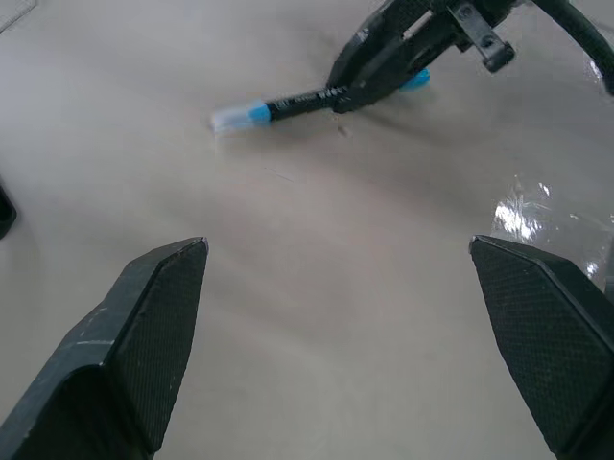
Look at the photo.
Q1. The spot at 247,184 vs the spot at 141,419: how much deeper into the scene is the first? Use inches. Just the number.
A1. 5.4

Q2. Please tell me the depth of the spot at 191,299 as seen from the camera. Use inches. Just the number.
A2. 3.4

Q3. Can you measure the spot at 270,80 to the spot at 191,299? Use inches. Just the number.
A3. 6.9

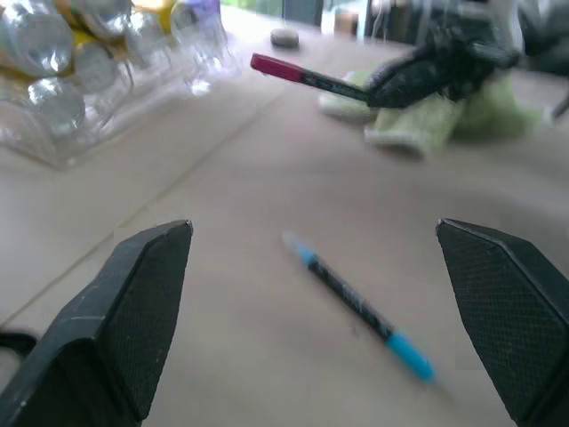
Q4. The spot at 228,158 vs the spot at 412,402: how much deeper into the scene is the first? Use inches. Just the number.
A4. 6.3

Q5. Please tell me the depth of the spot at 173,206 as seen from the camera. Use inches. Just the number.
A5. 11.9

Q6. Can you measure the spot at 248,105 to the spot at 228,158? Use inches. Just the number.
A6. 4.5

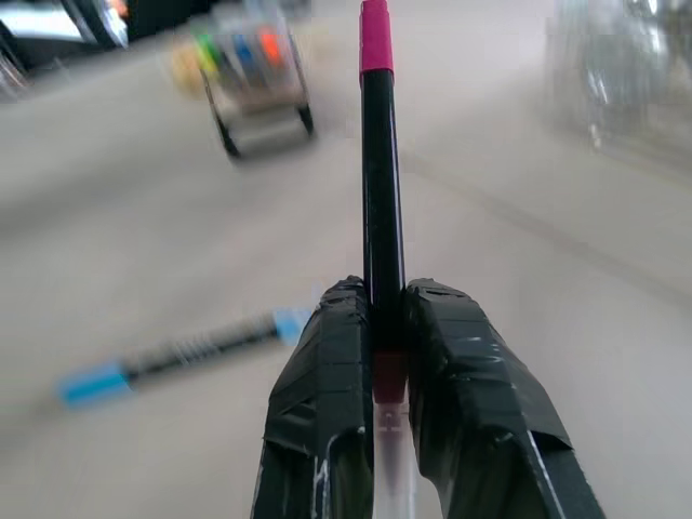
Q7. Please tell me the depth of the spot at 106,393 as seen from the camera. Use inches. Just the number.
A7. 8.2

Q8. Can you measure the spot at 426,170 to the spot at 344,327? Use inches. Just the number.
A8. 9.4

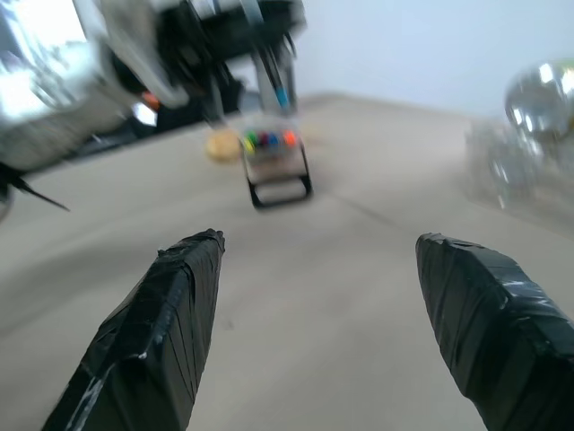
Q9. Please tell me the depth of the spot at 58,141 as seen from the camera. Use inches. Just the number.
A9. 10.9

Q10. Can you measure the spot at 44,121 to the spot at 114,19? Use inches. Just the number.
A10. 4.2

